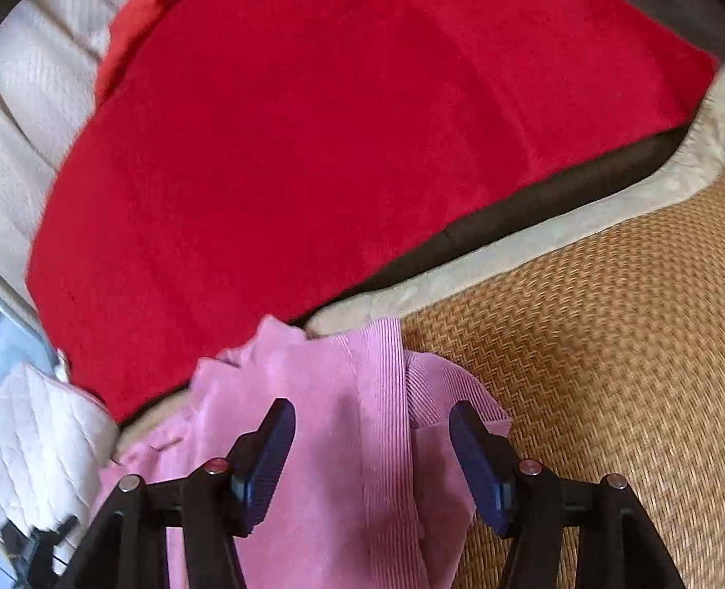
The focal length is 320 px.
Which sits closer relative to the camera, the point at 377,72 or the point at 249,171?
the point at 377,72

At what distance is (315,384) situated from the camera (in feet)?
0.659

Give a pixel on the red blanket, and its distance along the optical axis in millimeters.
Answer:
(337, 139), 269 millimeters

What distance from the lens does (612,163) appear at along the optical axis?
217 millimetres

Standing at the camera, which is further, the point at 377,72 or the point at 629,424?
the point at 377,72

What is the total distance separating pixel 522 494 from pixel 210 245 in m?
0.363

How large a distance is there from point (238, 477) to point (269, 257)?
10.54 inches

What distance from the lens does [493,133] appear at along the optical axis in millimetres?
228

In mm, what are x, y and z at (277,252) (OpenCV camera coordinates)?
(-87, -43, 314)

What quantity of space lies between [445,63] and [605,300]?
23.7cm

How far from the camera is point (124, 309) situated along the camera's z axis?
0.404m

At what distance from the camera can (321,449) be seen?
16.8 centimetres

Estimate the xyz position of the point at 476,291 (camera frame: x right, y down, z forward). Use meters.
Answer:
(0.091, -0.003, 0.244)

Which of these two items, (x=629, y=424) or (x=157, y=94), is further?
(x=157, y=94)

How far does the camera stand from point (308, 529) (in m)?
0.137

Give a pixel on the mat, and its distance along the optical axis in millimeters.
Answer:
(619, 344), 146 millimeters

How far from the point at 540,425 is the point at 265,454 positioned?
0.149 meters

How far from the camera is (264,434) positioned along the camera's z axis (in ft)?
0.313

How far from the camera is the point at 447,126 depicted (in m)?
0.239
